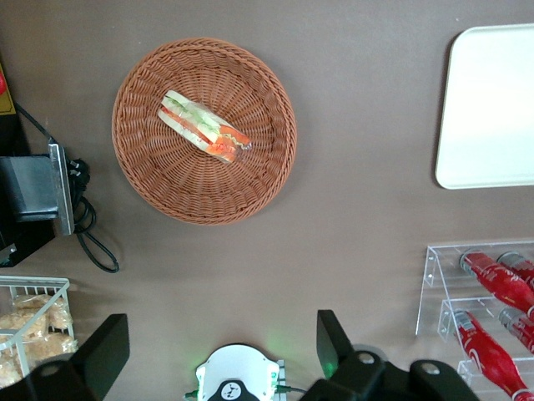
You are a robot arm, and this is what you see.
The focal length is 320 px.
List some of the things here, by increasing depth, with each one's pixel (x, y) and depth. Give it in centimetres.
- wrapped sandwich: [200, 126]; 44.9 cm
- red bottle: [495, 363]; 48.4 cm
- red bottle: [507, 286]; 52.4 cm
- white rectangular tray: [486, 139]; 57.1 cm
- round brown wicker basket: [184, 183]; 58.3 cm
- plastic-wrapped bread: [16, 321]; 61.1 cm
- plastic-wrapped bread: [59, 316]; 63.3 cm
- plastic-wrapped bread: [53, 344]; 64.4 cm
- white wire basket: [11, 286]; 65.4 cm
- clear acrylic rack: [446, 288]; 66.4 cm

